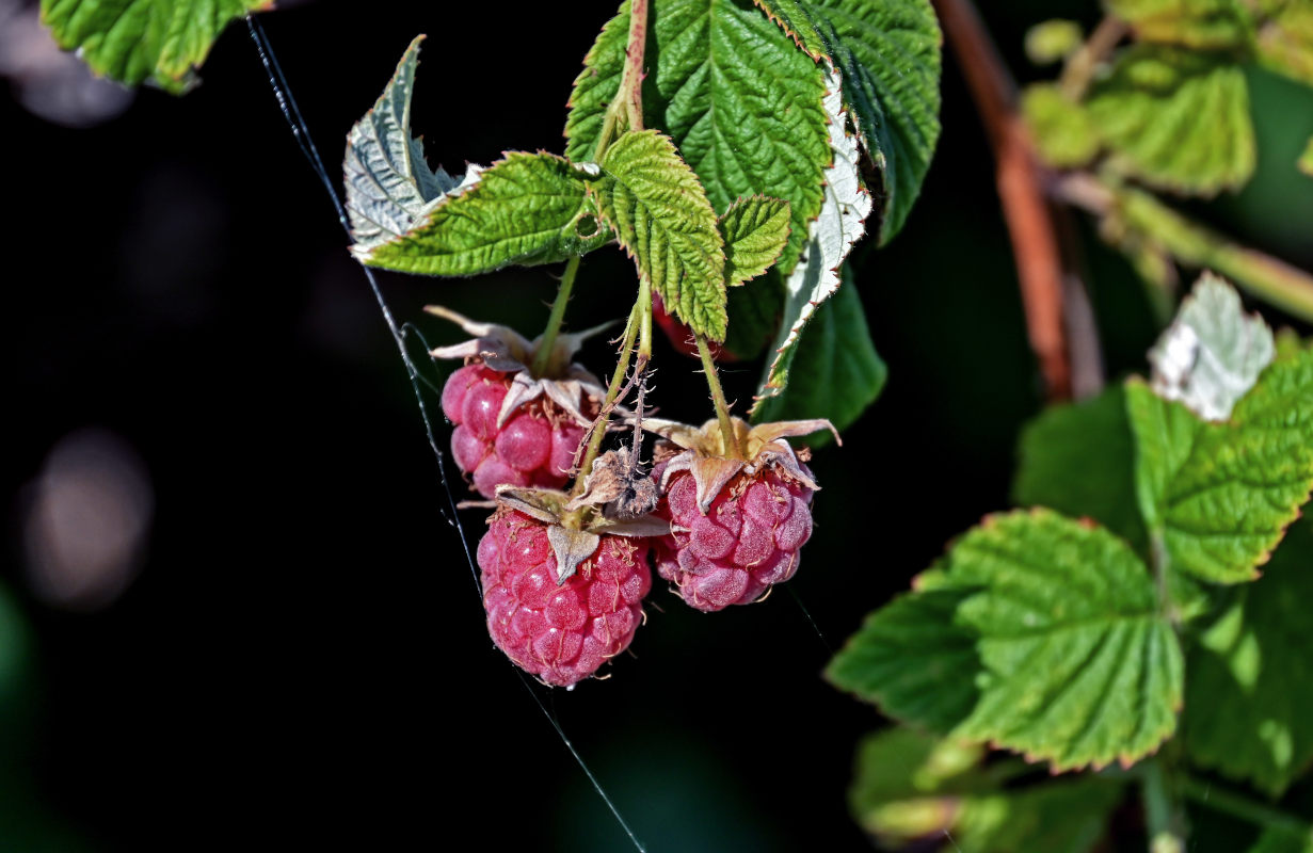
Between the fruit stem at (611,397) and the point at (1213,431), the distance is 9 cm.
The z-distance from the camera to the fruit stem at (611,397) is 17 cm.
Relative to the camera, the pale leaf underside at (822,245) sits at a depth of 17 cm.
